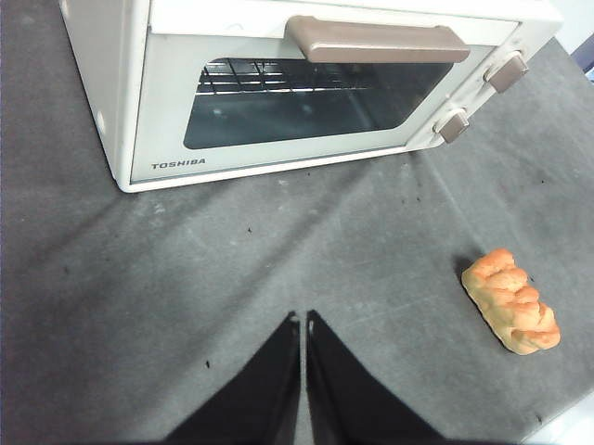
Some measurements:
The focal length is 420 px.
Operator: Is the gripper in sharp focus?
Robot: No, it's blurry.
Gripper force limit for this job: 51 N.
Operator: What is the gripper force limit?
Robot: The gripper force limit is 51 N.
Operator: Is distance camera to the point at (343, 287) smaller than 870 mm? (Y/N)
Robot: Y
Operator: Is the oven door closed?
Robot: Yes, it's closed.
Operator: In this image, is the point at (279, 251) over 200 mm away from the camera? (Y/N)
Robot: Y
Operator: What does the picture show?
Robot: A light-colored toaster oven sits on a dark gray surface with a piece of braided-looking bread nearby, and dark gripper fingers are at the bottom edge.
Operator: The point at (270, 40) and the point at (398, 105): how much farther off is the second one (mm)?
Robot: around 187 mm
